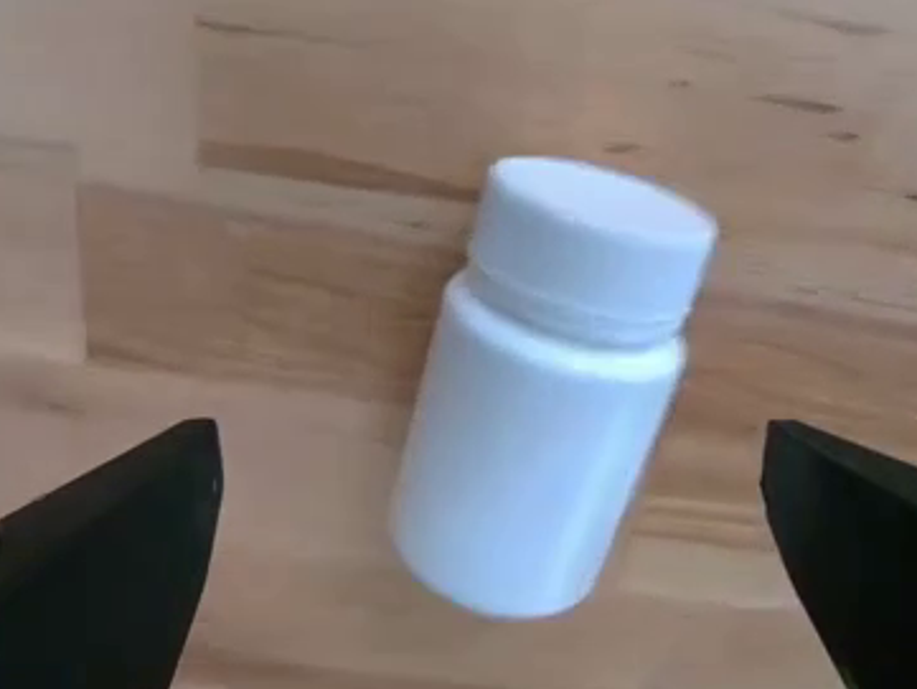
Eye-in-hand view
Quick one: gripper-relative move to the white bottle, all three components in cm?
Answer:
right 0.9, up 0.7, forward 1.6
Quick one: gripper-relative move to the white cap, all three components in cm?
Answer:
right 1.3, up 2.3, forward 1.7
